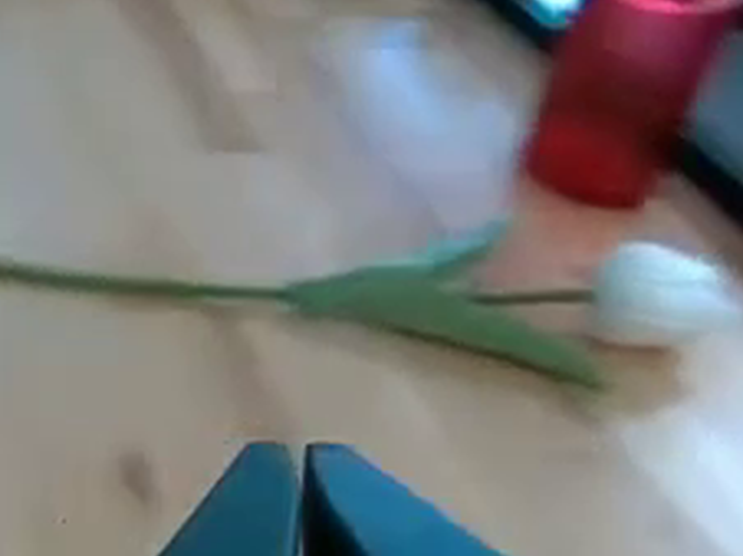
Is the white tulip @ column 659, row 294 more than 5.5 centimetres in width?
nope

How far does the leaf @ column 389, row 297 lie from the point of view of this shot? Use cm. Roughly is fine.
34 centimetres

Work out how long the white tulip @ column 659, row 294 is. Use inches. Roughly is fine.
2 inches

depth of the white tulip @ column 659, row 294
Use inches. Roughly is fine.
13 inches

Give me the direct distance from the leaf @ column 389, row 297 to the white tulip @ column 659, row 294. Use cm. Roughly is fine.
8 centimetres

